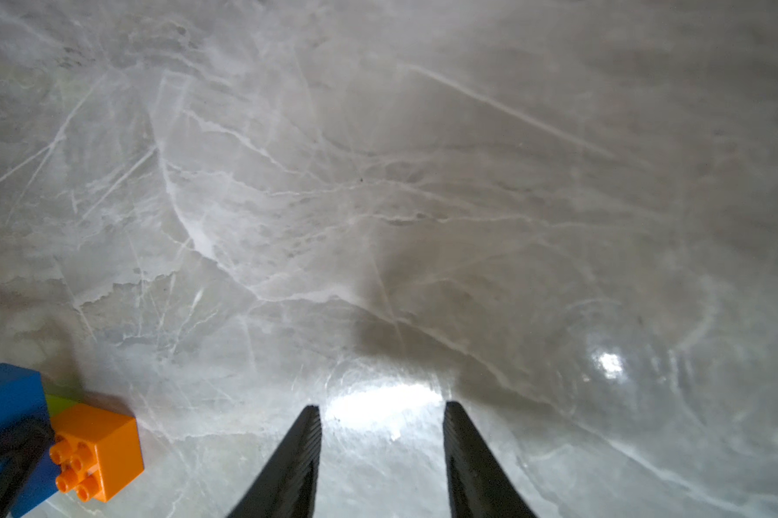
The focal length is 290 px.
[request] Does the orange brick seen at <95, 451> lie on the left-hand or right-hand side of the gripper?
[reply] Left, as far as I can tell.
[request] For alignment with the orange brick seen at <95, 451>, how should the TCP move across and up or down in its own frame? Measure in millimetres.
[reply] It's 139 millimetres left and 58 millimetres down.
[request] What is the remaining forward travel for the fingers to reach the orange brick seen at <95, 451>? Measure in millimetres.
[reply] Around 26 millimetres to go.
